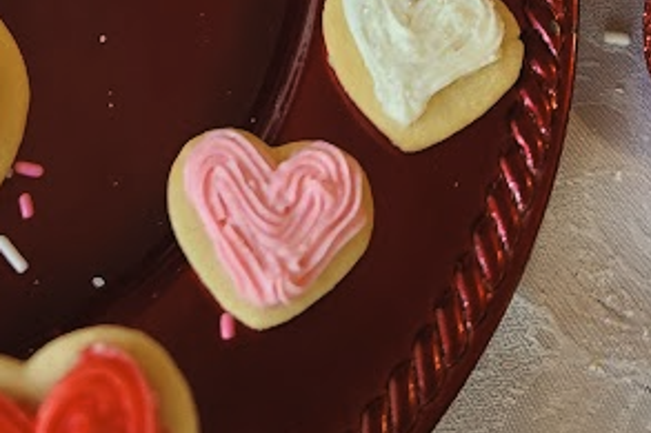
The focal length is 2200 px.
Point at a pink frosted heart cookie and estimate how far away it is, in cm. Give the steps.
Location: (267, 220)
Opposite edges: (169, 183), (361, 256)
Apparent size = √((361 - 169)² + (256 - 183)²) = 205 px
Real size ≈ 4.7 cm
Distance = focal length × real size / apparent size = 2200 × 4.7 / 205 = 50.4 cm
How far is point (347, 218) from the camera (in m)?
0.51
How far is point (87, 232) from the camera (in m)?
0.51
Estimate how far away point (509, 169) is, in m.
0.53
